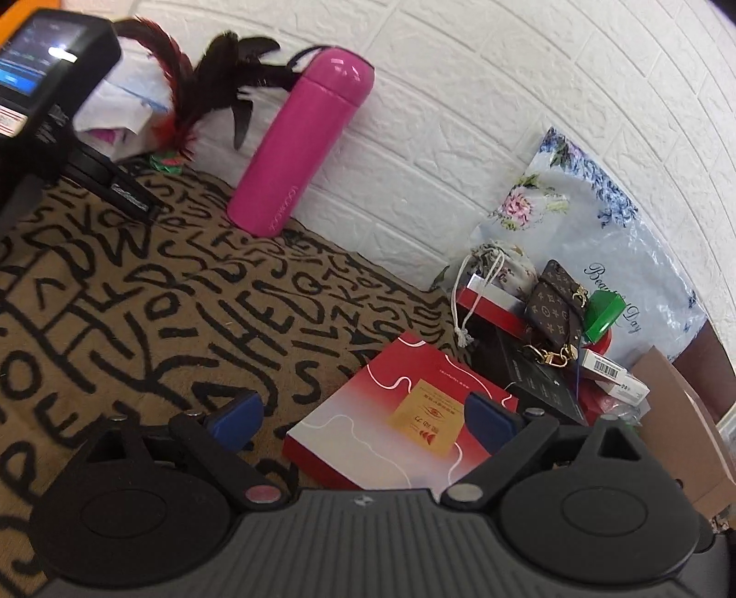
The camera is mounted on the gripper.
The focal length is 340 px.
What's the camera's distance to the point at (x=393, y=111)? 12.5 in
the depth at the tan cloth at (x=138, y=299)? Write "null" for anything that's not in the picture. 6.6 in
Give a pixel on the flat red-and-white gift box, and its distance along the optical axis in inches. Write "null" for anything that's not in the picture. (x=387, y=410), 7.0 in
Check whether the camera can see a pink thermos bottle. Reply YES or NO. YES
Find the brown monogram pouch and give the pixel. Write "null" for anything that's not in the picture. (x=554, y=304)
